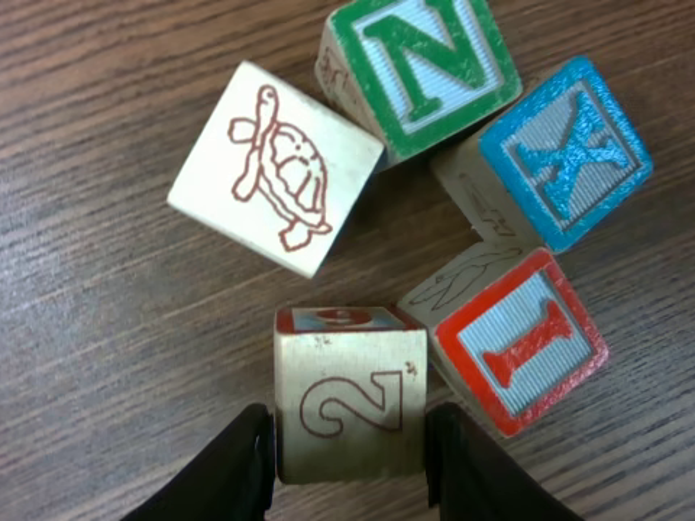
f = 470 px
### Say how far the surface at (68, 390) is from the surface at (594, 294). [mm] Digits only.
140

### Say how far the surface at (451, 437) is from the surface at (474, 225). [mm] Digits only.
61

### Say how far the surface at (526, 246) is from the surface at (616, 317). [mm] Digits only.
55

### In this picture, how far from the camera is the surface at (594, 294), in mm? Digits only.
131

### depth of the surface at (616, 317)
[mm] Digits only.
132

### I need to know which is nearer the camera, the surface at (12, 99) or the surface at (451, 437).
surface at (451, 437)

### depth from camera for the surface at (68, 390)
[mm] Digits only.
113

